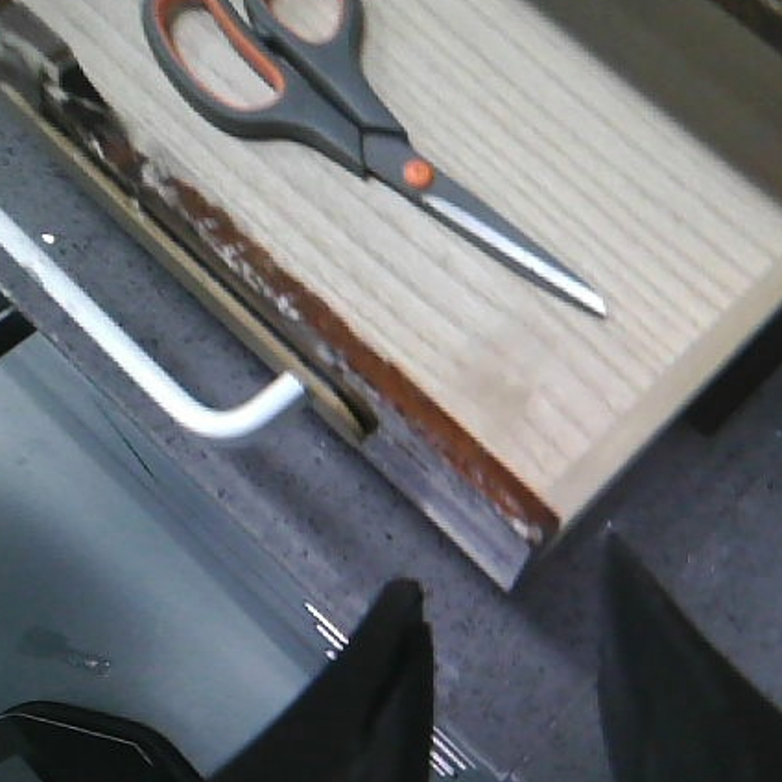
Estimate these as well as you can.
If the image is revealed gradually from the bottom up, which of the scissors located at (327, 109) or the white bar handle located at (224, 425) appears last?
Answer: the scissors
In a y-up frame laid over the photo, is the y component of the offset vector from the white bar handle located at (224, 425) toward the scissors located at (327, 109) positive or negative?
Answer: positive
